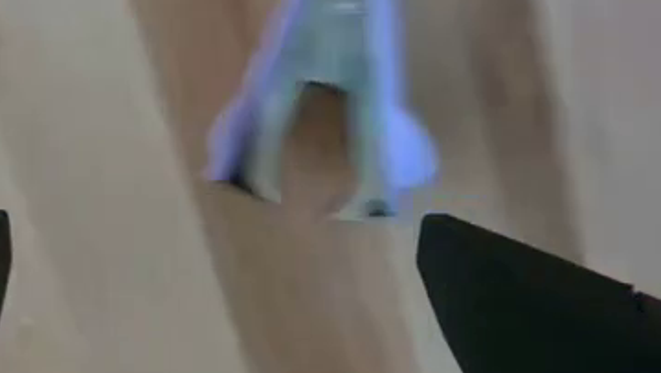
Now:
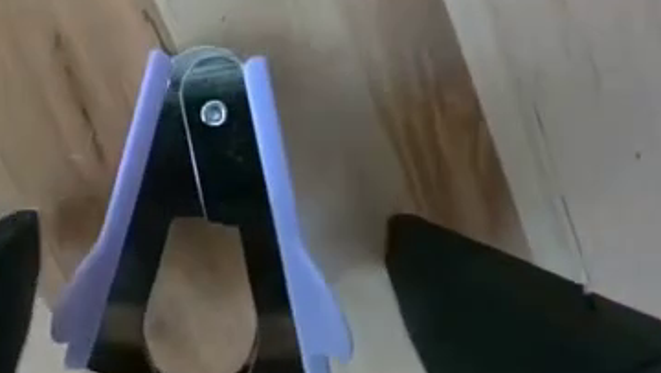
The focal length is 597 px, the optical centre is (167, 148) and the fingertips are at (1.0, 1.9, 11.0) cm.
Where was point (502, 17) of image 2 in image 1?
out of view
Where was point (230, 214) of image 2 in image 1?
[346, 81]
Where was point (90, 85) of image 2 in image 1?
out of view
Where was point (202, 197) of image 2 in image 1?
[328, 67]
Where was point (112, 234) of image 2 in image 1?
[257, 86]
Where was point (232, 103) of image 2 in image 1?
[360, 1]
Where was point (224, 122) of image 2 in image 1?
[352, 13]
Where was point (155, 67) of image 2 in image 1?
out of view
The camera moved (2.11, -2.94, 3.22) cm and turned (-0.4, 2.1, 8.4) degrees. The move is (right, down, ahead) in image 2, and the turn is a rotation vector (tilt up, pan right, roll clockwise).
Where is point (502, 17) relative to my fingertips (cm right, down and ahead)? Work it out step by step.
Match in image 1: out of view, so can't triangulate
Depth: about 9.7 cm
Right of the camera = (x - centre x) * depth / focal length = (502 - 167) * 9.7 / 597 = 5.4 cm
Down from the camera = (y - centre y) * depth / focal length = (17 - 148) * 9.7 / 597 = -2.1 cm
From the fingertips = (right, down, depth) - fingertips = (5.4, -2.1, 9.7) - (1.0, 1.9, 11.0) = (4.4, -4.0, -1.3) cm
Is that point where the fingertips would close? no
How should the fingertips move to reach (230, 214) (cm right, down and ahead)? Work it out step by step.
Match in image 1: (346, 81)
Lens distortion: small
With the camera's turn undone = (346, 81) rotated by (0.4, -2.1, -8.4) degrees = (311, 54)
Parallax in y = 54 - 214 = -160 px
Pixels from centre = 54 - 148 = -94 px
Depth = (focal length * move down - pixels from centre * move ahead) / parallax = (597 * (-2.94) - (-94) * 3.22) / (-160) = (-1755.18 - (-302.68)) / (-160) = -1452.5 / (-160) = 9.1 cm
Right of the camera = (x - centre x) * depth / focal length = (230 - 167) * 9.1 / 597 = 1.0 cm
Down from the camera = (y - centre y) * depth / focal length = (214 - 148) * 9.1 / 597 = 1.0 cm
From the fingertips = (right, down, depth) - fingertips = (1.0, 1.0, 9.1) - (1.0, 1.9, 11.0) = (0.0, -0.9, -1.9) cm
Is that point where the fingertips would close? maybe
